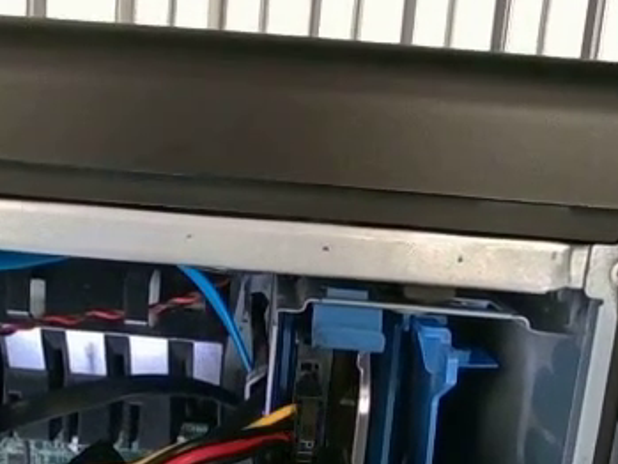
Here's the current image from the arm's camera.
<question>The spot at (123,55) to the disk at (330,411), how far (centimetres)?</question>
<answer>9.3 centimetres</answer>
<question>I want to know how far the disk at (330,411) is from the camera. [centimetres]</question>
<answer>16.6 centimetres</answer>
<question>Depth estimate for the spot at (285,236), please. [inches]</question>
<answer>5.6 inches</answer>
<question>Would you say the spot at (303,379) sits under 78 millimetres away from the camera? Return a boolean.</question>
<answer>false</answer>
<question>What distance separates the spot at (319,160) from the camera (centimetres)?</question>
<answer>14.1 centimetres</answer>
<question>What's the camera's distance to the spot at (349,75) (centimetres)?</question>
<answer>14.3 centimetres</answer>
